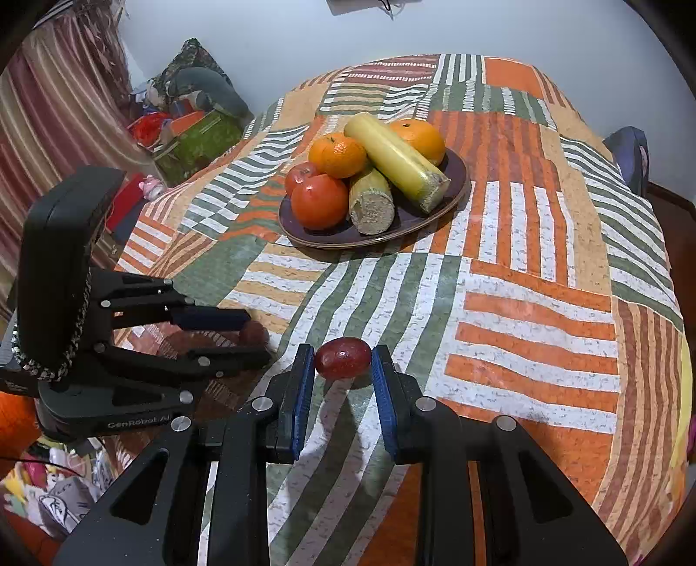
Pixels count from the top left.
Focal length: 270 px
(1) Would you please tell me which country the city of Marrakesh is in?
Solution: Marrakesh is in Morocco.
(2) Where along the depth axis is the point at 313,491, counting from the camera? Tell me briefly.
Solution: Somewhere near 109 millimetres.
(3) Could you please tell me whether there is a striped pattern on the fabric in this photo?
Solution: Yes, the fabric has a striped pattern.
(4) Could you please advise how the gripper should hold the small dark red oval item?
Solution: Gently, with a light, even grip.
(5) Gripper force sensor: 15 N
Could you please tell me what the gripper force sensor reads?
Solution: It reads 15 N.
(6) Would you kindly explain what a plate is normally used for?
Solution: A plate is normally used for holding or serving food.
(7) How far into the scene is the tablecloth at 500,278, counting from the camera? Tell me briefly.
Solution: Around 153 millimetres.
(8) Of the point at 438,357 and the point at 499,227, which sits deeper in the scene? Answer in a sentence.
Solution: The point at 499,227, it's more distant.
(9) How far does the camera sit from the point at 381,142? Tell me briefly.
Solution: Estimated at 191 millimetres.
